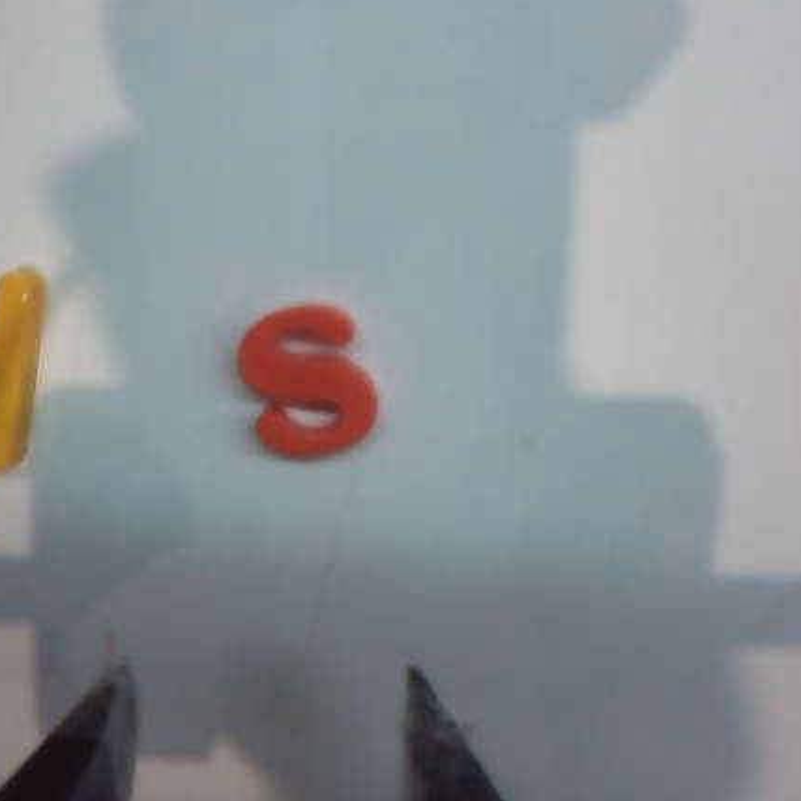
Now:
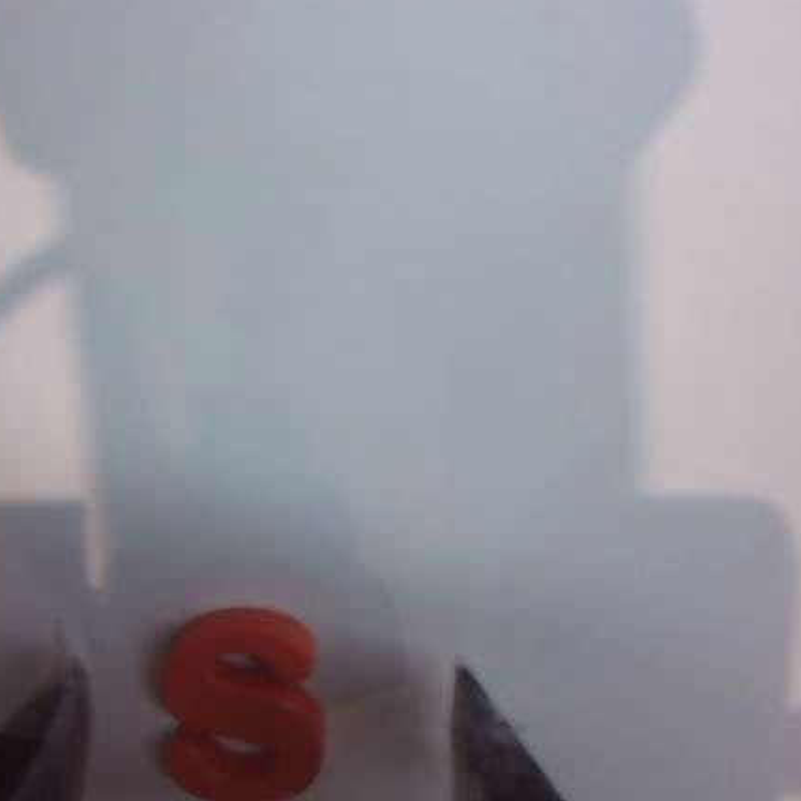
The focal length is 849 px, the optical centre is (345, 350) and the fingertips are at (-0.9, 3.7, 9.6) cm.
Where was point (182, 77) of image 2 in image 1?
out of view
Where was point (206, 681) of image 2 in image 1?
[275, 356]
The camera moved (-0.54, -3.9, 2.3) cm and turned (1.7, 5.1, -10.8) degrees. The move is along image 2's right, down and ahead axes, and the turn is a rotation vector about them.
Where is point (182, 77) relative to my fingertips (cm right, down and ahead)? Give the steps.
Match in image 1: out of view, so can't triangulate
Depth by eye ≈ 10.0 cm
Right of the camera = (x - centre x) · depth / focal length = (182 - 345) · 10.0 / 849 = -1.9 cm
Down from the camera = (y - centre y) · depth / focal length = (77 - 350) · 10.0 / 849 = -3.2 cm
From the fingertips = (right, down, depth) - fingertips = (-1.9, -3.2, 10.0) - (-0.9, 3.7, 9.6) = (-1.0, -6.9, 0.4) cm
Would the fingertips close on that exact spot? no
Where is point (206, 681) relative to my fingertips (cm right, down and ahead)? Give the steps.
Match in image 1: (275, 356)
Lens distortion: small
Corrected for the turn = (275, 356) rotated by (-1.7, -5.1, 10.8) degrees = (196, 361)
Parallax in y = 361 - 681 = -320 px
Pixels from centre = 361 - 350 = 11 px
Depth = (focal length · move down - pixels from centre · move ahead) / parallax = (849 · (-3.9) - 11 · 2.3) / (-320) = (-3311.1 - 25.3) / (-320) = -3336.4 / (-320) = 10.4 cm
Right of the camera = (x - centre x) · depth / focal length = (206 - 345) · 10.4 / 849 = -1.7 cm
Down from the camera = (y - centre y) · depth / focal length = (681 - 350) · 10.4 / 849 = 4.1 cm
From the fingertips = (right, down, depth) - fingertips = (-1.7, 4.1, 10.4) - (-0.9, 3.7, 9.6) = (-0.8, 0.4, 0.8) cm
Would the fingertips close on that exact spot? maybe
